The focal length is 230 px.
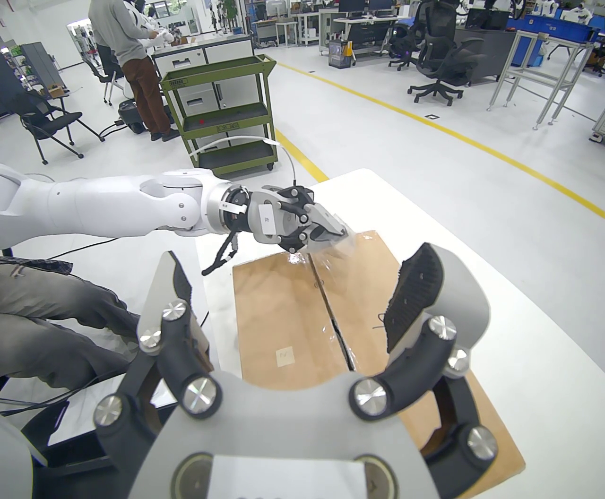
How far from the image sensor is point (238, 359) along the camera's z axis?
41.3 centimetres

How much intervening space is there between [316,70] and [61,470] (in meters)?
5.048

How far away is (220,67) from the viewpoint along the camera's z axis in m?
1.409

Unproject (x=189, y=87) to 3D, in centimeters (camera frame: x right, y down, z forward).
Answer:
(-67.7, -104.8, 148.6)

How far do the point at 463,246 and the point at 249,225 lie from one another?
509mm

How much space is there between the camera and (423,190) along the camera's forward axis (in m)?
1.583

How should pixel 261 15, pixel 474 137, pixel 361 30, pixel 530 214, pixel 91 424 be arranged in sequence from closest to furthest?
pixel 91 424, pixel 530 214, pixel 474 137, pixel 361 30, pixel 261 15

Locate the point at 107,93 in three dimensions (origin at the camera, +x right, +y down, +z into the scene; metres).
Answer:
(-2.939, -2.421, 3.479)

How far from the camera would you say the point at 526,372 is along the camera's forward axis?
1.097ft

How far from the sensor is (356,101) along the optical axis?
277.3 cm

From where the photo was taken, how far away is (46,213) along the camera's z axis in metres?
0.300

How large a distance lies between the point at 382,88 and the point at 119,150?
3.393 meters

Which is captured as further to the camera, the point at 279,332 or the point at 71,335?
the point at 71,335

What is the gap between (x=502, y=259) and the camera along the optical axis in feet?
3.817

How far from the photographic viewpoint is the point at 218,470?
45 mm

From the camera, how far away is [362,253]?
0.339 m

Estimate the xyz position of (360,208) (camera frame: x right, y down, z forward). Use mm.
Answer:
(195, -95, 628)

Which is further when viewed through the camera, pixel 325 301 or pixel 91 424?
pixel 91 424

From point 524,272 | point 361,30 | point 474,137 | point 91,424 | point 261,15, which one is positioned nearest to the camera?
point 91,424

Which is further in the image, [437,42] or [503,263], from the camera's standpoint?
[437,42]

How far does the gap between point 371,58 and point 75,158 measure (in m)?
5.135

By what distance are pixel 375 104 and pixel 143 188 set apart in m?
3.117

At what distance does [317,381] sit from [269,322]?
3.53 inches
